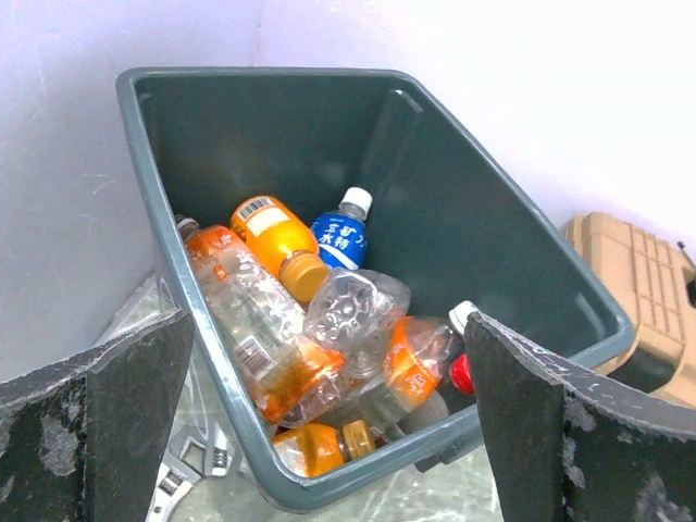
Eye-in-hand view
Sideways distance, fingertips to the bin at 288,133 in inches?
2.0 inches left to line up with the bin at 288,133.

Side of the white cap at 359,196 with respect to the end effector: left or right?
Right for the white cap at 359,196.

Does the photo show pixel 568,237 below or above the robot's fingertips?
Pixel 568,237 appears above the robot's fingertips in the photo.

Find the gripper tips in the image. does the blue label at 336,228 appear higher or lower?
In the image, the blue label at 336,228 appears higher than the gripper tips.

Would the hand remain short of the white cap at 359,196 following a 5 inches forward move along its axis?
Yes.

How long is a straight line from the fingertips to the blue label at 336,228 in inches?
Around 12.9 inches, I'd say.

